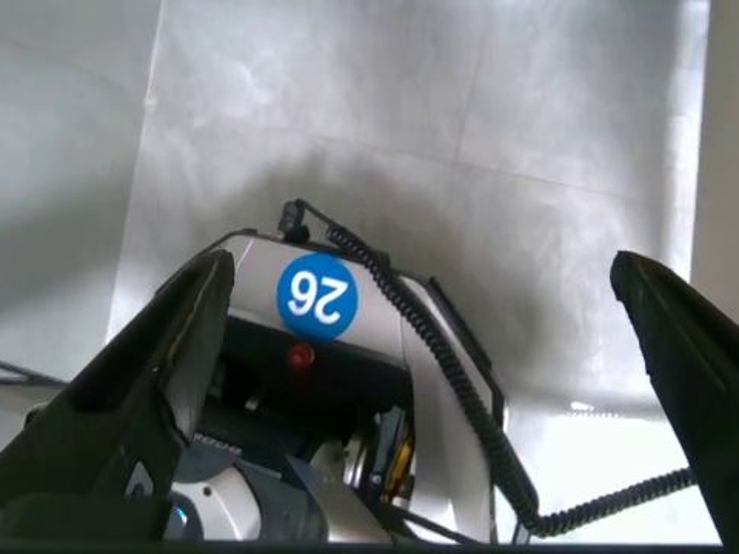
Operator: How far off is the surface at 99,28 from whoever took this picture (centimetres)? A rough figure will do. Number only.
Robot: 78
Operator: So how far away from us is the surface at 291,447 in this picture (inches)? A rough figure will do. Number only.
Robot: 18
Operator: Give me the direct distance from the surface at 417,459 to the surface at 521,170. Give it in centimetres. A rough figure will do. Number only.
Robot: 44
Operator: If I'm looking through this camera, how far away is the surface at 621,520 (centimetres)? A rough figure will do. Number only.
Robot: 71
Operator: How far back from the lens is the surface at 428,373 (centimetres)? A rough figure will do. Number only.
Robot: 53
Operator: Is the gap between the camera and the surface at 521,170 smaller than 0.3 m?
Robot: no
